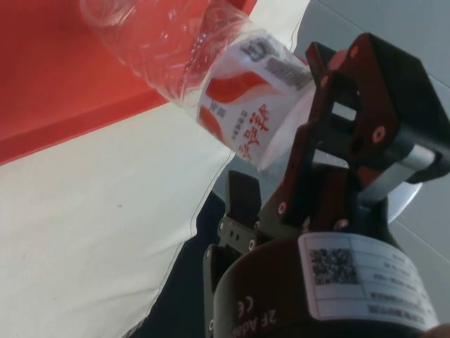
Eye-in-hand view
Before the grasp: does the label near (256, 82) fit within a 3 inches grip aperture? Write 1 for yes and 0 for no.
1
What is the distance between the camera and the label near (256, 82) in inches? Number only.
8.8
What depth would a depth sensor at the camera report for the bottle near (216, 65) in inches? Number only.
9.1
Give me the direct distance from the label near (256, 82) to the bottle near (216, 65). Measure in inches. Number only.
1.0
